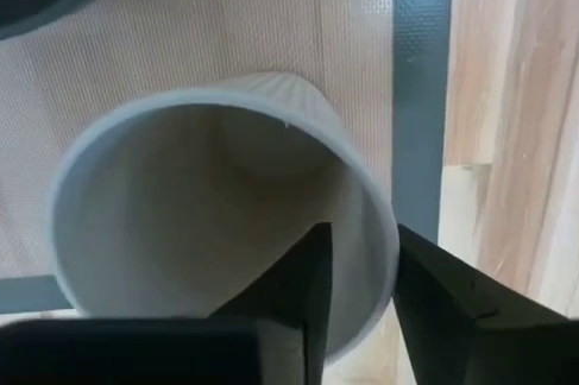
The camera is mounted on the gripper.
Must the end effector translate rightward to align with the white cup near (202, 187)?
no
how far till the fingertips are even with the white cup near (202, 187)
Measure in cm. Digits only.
6
